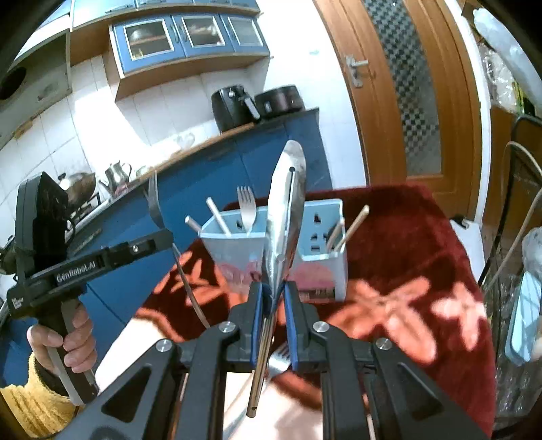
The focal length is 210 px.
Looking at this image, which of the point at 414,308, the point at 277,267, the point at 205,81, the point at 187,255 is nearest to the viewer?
the point at 277,267

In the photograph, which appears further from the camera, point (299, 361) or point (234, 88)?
point (234, 88)

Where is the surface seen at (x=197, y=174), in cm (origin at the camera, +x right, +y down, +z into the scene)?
(-30.1, -24.6, 78.0)

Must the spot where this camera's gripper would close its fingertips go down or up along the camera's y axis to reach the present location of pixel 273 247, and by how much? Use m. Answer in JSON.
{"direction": "up", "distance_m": 0.029}

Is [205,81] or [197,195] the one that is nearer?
[197,195]

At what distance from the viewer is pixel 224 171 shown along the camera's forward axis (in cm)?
87.3

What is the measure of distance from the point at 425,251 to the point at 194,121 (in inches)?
56.25

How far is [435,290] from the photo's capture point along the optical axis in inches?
8.11

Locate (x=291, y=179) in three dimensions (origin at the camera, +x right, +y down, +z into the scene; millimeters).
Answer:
(12, -32, 119)

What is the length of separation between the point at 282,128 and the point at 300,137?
18.8cm

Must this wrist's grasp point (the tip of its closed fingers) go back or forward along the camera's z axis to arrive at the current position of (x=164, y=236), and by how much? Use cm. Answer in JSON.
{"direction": "forward", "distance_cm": 4.4}

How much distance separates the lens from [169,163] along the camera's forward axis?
661 mm

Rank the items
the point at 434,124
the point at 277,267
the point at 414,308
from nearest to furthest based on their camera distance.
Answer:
the point at 277,267 < the point at 414,308 < the point at 434,124

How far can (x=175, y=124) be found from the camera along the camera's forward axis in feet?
3.571

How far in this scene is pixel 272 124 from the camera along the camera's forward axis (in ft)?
3.332

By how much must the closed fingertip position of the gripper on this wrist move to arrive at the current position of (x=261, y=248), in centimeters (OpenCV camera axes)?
(-1.3, -2.1, 10.9)

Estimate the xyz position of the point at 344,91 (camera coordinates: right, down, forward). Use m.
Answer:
(0.479, -0.946, 1.063)

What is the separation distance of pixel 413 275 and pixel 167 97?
1480 mm

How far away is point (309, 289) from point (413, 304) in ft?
0.450

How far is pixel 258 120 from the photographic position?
1058mm

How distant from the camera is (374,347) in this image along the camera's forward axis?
6.3 cm

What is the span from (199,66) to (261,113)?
552mm

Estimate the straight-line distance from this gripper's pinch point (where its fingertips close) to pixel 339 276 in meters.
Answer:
0.137

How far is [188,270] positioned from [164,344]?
0.397 meters

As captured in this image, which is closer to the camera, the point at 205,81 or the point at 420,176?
the point at 420,176

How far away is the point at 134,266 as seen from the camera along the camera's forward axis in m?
0.650

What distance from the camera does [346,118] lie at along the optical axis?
1.194 meters
